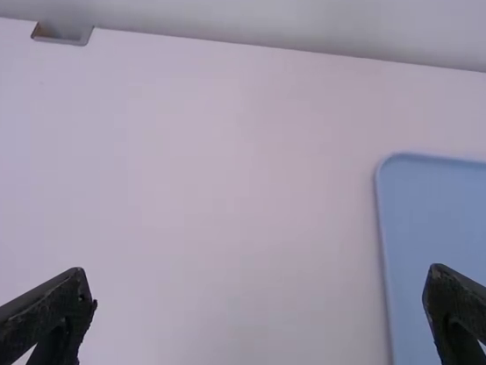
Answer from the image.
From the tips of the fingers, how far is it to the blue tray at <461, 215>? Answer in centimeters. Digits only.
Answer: 31.4
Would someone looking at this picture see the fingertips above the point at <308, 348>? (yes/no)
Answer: Yes
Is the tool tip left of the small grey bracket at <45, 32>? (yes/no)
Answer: No
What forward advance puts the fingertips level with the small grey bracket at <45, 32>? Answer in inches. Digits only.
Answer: 14.4
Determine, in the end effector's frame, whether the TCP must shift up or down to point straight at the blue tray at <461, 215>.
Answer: down
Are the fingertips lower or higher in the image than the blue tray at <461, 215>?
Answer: Lower
